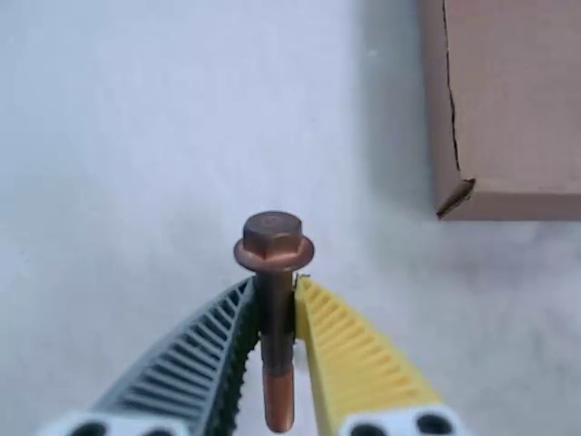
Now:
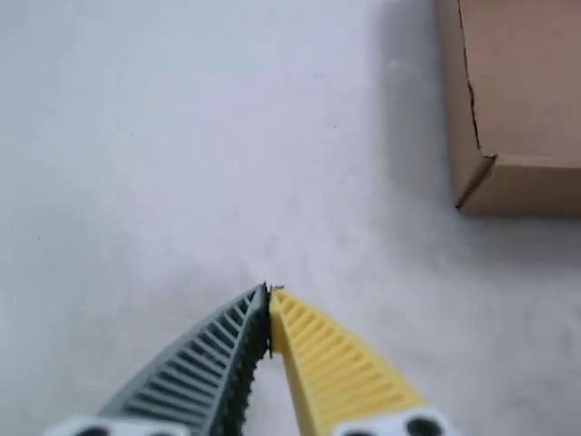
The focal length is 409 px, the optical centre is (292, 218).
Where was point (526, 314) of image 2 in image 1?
[499, 320]
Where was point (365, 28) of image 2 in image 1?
[344, 13]
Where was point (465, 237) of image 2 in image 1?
[444, 244]
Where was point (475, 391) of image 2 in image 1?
[450, 394]
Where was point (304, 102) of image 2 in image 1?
[282, 100]
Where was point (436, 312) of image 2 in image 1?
[415, 320]
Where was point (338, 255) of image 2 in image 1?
[321, 266]
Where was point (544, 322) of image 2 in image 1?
[516, 327]
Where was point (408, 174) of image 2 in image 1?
[389, 179]
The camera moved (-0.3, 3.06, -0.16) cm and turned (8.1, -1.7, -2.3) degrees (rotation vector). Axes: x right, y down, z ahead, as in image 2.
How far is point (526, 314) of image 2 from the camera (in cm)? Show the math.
In image 1: (499, 320)
Lens distortion: small
Without the rotation = (499, 320) rotated by (-8.1, 1.7, 2.3) degrees = (519, 396)
Parallax in y = 396 - 314 = 82 px
Pixels from centre = 396 - 218 = 178 px
Depth = (focal length * move down - pixels from centre * move ahead) / parallax = (409 * 3.06 - 178 * (-0.16)) / 82 = (1251.54 - (-28.48)) / 82 = 1280.02 / 82 = 15.6 cm
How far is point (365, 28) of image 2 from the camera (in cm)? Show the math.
In image 1: (344, 13)
Lens distortion: small
Without the rotation = (344, 13) rotated by (-8.1, 1.7, 2.3) degrees = (360, 83)
Parallax in y = 83 - 28 = 55 px
Pixels from centre = 83 - 218 = -135 px
Depth = (focal length * move down - pixels from centre * move ahead) / parallax = (409 * 3.06 - (-135) * (-0.16)) / 55 = (1251.54 - 21.6) / 55 = 1229.94 / 55 = 22.4 cm
